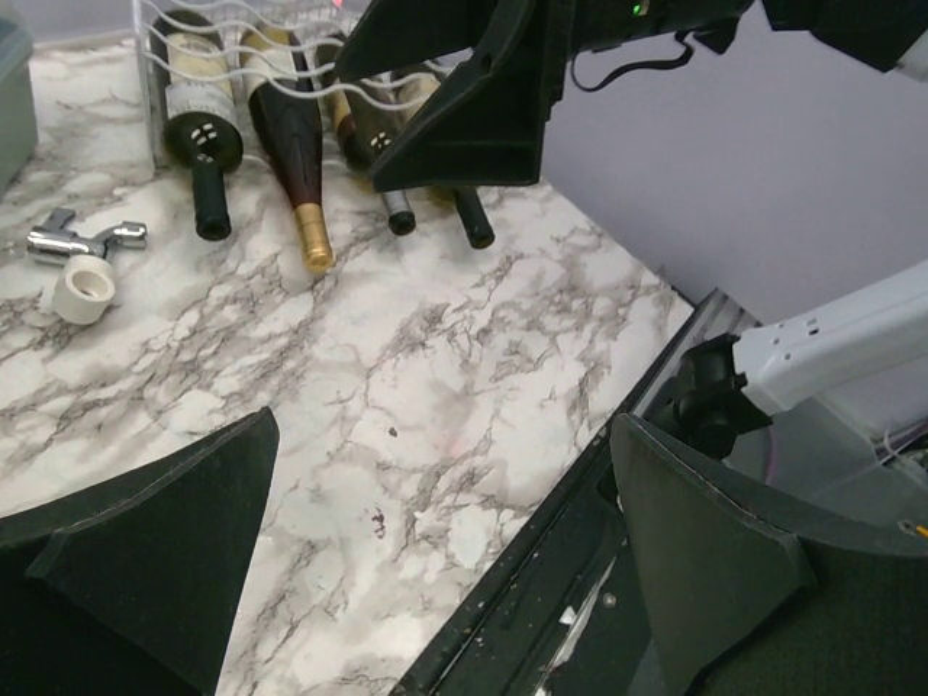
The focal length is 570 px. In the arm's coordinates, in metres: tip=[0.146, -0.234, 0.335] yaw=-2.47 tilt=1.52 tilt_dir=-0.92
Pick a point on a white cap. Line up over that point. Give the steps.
White cap: at (84, 289)
Spot straight below the gripper: (298, 646)
Offset right in the picture ≈ -0.209 m
Offset up in the picture ≈ 0.231 m
Picture right, in the arm's axes = (cos(yaw), sin(yaw)) = (cos(-2.47), sin(-2.47)) = (-0.783, -0.622)
Picture up, in the arm's axes = (-sin(yaw), cos(yaw)) = (0.622, -0.783)
Move = offset right × picture right + offset up × picture up = -0.209 × (-0.783, -0.622) + 0.231 × (0.622, -0.783) = (0.307, -0.051) m
Target = tip + move = (0.146, -0.234) + (0.307, -0.051) = (0.453, -0.285) m
Distance to move = √(0.307² + (-0.051)²) = 0.311 m
Already lined up (within 0.02 m)? 0.311 ≥ 0.02, so no
